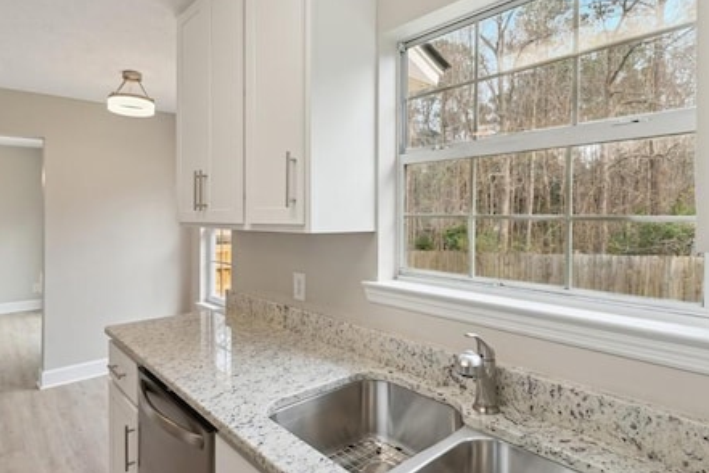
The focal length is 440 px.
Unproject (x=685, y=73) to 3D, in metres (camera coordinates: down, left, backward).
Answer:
(-0.38, -0.76, -1.07)

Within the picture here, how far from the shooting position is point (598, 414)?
112cm

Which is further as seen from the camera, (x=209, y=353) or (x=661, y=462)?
(x=209, y=353)

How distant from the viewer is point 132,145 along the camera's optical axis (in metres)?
3.97

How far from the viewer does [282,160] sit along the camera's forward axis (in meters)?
1.48

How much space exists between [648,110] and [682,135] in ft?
0.32

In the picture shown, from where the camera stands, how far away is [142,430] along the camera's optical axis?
153 centimetres

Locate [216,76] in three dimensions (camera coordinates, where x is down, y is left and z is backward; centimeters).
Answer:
(-67, 58, -177)

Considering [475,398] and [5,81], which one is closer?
[475,398]

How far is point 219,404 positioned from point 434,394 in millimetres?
617

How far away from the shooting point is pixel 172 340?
177cm

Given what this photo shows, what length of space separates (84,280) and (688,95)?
4188 mm

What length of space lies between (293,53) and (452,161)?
0.65 m

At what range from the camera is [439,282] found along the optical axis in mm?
1561

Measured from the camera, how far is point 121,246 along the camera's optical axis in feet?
13.0

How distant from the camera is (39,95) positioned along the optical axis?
11.1ft

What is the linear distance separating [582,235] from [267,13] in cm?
124

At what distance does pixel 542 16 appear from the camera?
1.32m

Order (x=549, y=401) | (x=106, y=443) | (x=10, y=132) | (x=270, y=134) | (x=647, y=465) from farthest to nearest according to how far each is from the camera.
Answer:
(x=10, y=132) > (x=106, y=443) > (x=270, y=134) > (x=549, y=401) > (x=647, y=465)

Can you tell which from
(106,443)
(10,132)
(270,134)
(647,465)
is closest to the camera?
(647,465)

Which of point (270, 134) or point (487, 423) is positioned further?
point (270, 134)

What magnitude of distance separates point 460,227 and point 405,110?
0.50 m

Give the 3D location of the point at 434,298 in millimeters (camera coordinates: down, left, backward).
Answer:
(190, -246, -1435)
